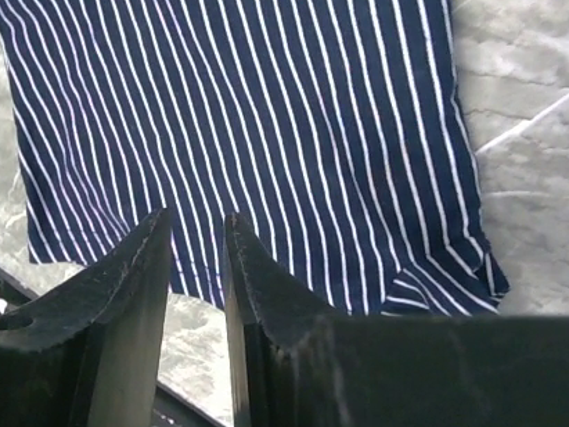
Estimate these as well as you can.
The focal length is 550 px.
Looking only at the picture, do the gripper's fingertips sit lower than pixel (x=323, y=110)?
yes
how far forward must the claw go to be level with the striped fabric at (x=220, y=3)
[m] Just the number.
0.080
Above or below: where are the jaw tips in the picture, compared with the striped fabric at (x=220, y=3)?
below
